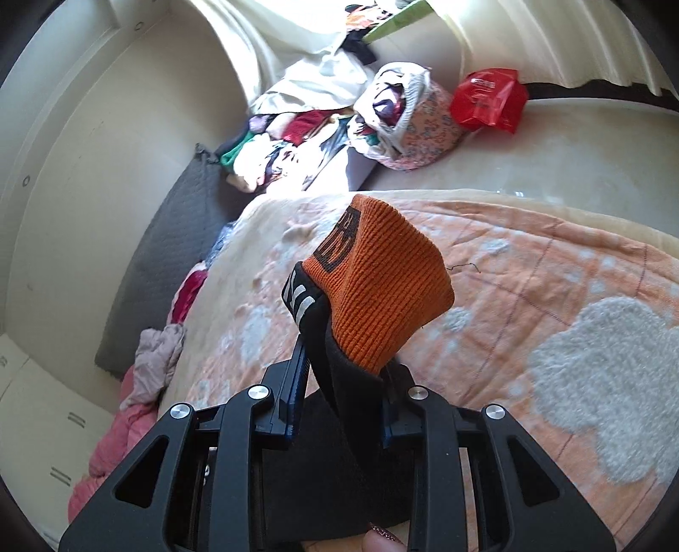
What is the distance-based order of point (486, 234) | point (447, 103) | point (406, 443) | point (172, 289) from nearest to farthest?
point (406, 443), point (486, 234), point (447, 103), point (172, 289)

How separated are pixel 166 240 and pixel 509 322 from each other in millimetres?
2142

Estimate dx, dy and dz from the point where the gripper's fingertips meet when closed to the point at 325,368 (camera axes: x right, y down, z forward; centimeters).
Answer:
(-0.6, -0.1, -2.8)

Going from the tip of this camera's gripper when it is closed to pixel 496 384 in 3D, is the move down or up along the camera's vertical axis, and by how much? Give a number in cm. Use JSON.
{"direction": "down", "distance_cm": 2.0}

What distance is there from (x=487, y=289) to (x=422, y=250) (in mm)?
95

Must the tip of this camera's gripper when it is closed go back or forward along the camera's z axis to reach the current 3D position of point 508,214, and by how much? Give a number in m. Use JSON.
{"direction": "forward", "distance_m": 0.026}

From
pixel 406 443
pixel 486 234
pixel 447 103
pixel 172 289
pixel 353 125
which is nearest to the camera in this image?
pixel 406 443

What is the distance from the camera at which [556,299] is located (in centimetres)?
10.6

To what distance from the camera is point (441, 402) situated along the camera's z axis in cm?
7.1

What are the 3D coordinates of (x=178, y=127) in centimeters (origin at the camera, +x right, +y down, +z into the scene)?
(-136.3, -129.8, 164.1)

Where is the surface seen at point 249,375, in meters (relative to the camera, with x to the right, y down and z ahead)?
(-0.123, 0.136, 0.335)

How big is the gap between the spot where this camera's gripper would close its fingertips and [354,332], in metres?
0.053

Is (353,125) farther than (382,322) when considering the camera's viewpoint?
Yes

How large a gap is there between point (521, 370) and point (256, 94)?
6.364ft

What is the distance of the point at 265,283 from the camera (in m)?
0.493

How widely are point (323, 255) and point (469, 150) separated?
1178 mm

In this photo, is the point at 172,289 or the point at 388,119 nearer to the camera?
the point at 388,119

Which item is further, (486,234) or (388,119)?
(388,119)

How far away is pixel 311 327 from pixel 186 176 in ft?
7.019

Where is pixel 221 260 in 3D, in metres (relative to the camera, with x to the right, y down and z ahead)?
(-0.620, -0.099, 1.296)

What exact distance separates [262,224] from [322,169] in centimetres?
69.9

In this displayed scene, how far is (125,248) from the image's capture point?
1707 millimetres

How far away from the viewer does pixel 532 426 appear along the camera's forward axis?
0.085 meters

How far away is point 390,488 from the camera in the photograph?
108mm

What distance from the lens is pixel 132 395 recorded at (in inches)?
34.96

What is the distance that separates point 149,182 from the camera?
168.4cm

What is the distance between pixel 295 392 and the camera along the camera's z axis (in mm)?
80
